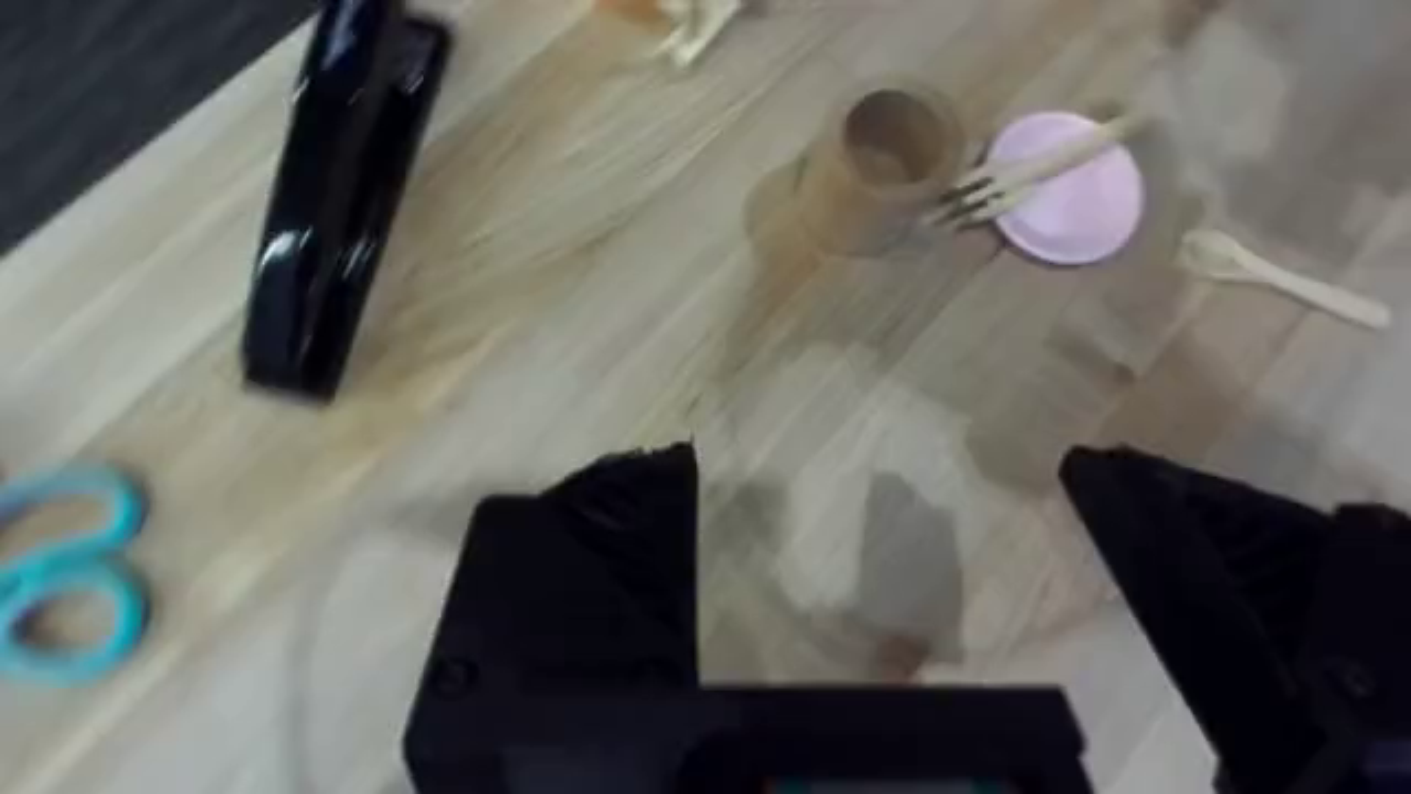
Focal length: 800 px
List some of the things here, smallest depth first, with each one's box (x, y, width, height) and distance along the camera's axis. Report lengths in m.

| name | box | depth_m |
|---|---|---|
| teal scissors | [0, 465, 148, 221] | 0.309 |
| black stapler | [243, 0, 207, 401] | 0.328 |
| brown paper cup | [794, 77, 172, 179] | 0.371 |
| wooden fork | [922, 112, 227, 115] | 0.378 |
| pink plate | [988, 112, 156, 153] | 0.392 |

